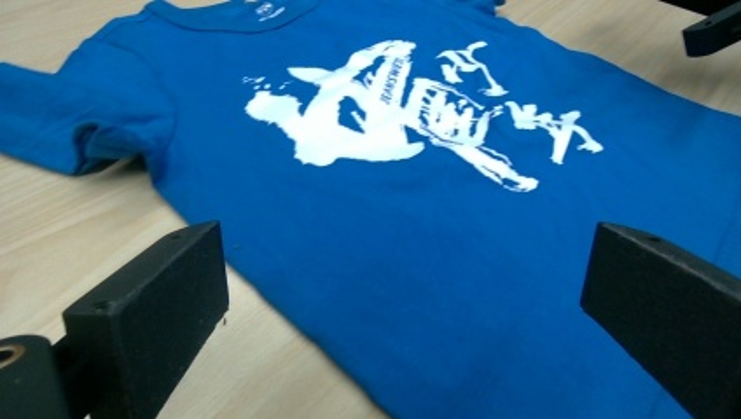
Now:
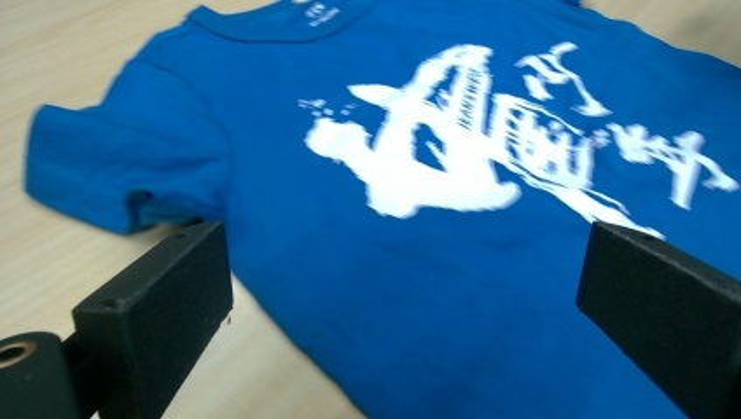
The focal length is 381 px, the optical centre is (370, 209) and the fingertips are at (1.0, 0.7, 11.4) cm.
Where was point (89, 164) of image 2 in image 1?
[42, 115]
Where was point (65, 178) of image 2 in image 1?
[17, 127]
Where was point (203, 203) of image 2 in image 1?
[147, 151]
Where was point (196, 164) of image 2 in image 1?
[143, 121]
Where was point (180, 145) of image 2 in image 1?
[129, 105]
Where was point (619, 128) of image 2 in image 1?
[515, 105]
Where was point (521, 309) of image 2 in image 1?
[416, 234]
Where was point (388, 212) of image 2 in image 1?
[311, 161]
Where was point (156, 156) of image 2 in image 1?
[106, 112]
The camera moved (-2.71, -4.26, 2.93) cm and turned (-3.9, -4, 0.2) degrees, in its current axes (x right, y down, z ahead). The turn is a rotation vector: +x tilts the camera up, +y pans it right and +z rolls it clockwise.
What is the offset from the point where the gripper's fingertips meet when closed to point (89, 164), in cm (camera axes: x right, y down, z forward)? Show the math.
Match in image 1: (42, 115)
Lens distortion: small
With the camera's turn undone = (42, 115) rotated by (3.9, 4, -0.2) degrees = (80, 94)
Parallax in y = 94 - 164 = -70 px
Pixels from centre = 94 - 209 = -115 px
Depth = (focal length · move down - pixels from centre · move ahead) / parallax = (381 · (-4.26) - (-115) · 2.93) / (-70) = (-1623.06 - (-336.95)) / (-70) = -1286.11 / (-70) = 18.4 cm
Right of the camera ≈ -13.8 cm
Down from the camera ≈ -2.2 cm
Offset = (right, down, depth) - fingertips = (-13.8, -2.2, 18.4) - (1.0, 0.7, 11.4) = (-14.8, -2.9, 7.0) cm
Between the fingers? no
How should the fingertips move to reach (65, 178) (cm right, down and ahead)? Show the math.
Match in image 1: (17, 127)
Lens distortion: small
With the camera's turn undone = (17, 127) rotated by (3.9, 4, -0.2) degrees = (58, 106)
Parallax in y = 106 - 178 = -72 px
Pixels from centre = 106 - 209 = -103 px
Depth = (focal length · move down - pixels from centre · move ahead) / parallax = (381 · (-4.26) - (-103) · 2.93) / (-72) = (-1623.06 - (-301.79)) / (-72) = -1321.27 / (-72) = 18.4 cm
Right of the camera ≈ -14.9 cm
Down from the camera ≈ -1.5 cm
Offset = (right, down, depth) - fingertips = (-14.9, -1.5, 18.4) - (1.0, 0.7, 11.4) = (-15.9, -2.2, 7.0) cm
Between the fingers? no
